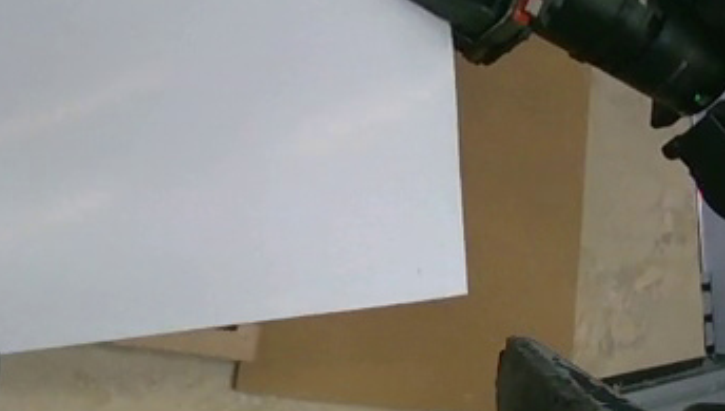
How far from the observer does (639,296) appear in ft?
2.56

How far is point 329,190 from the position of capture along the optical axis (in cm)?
43.5

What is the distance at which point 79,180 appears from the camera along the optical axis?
1.322 ft

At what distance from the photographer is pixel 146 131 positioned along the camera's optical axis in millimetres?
415

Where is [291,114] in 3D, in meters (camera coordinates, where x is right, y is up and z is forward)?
(-0.035, 0.044, 0.434)

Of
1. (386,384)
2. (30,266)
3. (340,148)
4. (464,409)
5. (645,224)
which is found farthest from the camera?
(645,224)

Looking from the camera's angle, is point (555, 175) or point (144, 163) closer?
point (144, 163)

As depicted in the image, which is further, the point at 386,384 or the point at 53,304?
the point at 386,384

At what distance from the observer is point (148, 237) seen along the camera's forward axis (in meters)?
0.41

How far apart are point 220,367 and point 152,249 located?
0.370 ft

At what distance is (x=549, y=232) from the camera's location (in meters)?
0.70

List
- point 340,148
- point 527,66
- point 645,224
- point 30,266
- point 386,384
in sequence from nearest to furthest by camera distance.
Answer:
point 30,266
point 340,148
point 386,384
point 527,66
point 645,224

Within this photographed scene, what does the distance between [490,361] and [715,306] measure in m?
0.38

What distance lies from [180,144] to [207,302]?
0.07 m

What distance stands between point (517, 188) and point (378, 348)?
7.05 inches

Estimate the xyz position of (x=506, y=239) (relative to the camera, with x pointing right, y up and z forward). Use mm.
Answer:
(103, -24, 666)

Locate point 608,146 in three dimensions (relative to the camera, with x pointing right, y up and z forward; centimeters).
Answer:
(20.1, 4.9, 76.3)

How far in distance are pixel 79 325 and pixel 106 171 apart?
70mm

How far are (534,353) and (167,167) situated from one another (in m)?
0.31

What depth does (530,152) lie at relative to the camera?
0.69 metres

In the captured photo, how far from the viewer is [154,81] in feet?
1.38

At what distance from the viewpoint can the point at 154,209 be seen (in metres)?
0.41

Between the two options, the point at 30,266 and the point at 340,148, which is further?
the point at 340,148
